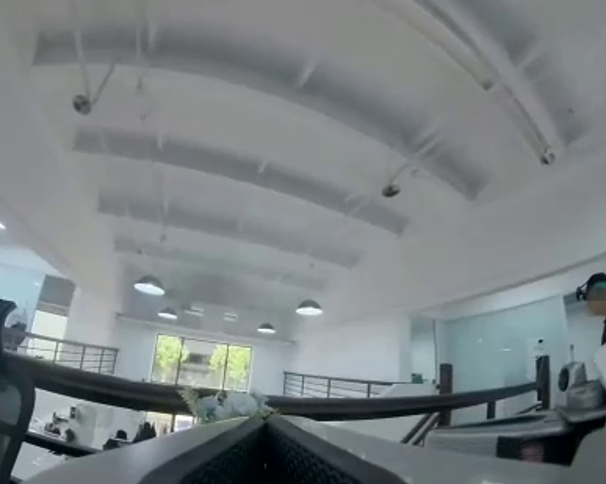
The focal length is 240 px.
### farther from camera: the surface at (400, 281) or the surface at (176, 309)?
the surface at (176, 309)

### farther from camera: the surface at (470, 278) or the surface at (334, 212)?
the surface at (334, 212)

### farther from camera: the surface at (130, 231) or the surface at (83, 148)?
the surface at (130, 231)

### What's the camera's distance to the surface at (431, 257), in cm? No need to be exact. Say it as you would aloud.
three hundred seventy-nine centimetres

### how far away is the surface at (334, 212) from the surface at (130, 231)
(Unit: cm) No need to be exact. Say it as you would aloud.
three hundred ninety-eight centimetres

### What's the straight distance from the surface at (470, 278) over to the surface at (431, 257), in cm? No need to be exact. Say it as you would aloud.
seventy-eight centimetres

